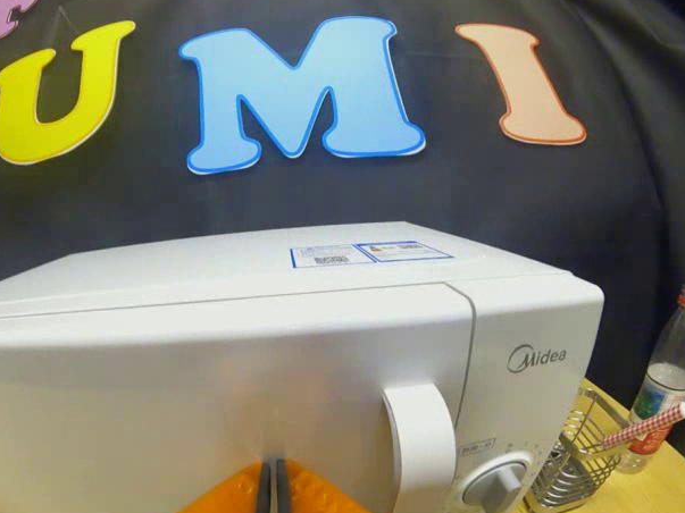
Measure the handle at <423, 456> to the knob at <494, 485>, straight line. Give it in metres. 0.080
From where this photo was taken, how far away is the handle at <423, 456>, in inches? 4.0
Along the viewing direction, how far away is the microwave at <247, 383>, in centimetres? 11.1
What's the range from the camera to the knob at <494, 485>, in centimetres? 13.7
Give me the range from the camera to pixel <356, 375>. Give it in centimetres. 11.7
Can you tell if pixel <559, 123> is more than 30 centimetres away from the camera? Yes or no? Yes.
